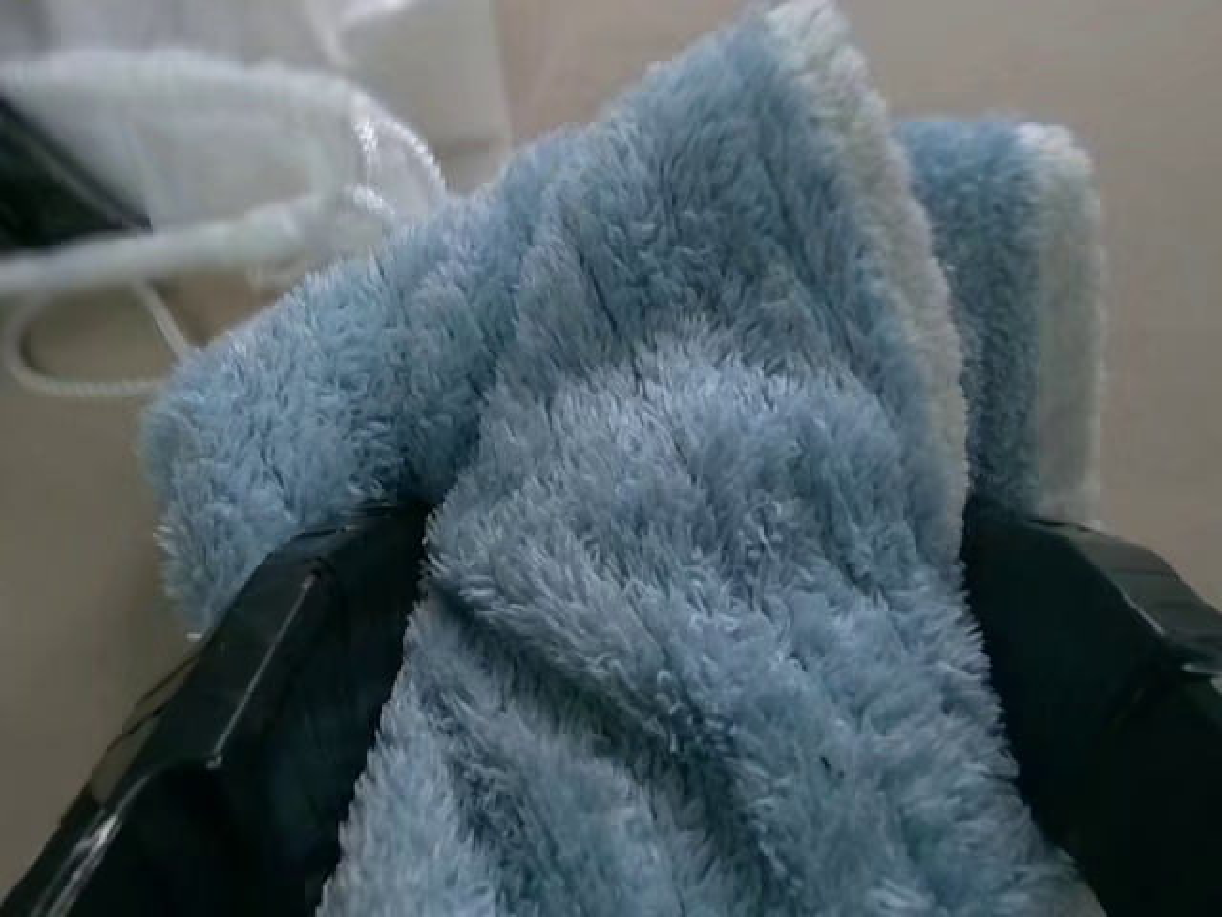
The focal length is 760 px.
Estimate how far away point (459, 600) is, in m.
0.08
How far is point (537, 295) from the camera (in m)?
0.08
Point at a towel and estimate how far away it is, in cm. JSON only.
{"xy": [697, 377], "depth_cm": 7.6}
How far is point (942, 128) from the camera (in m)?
0.08
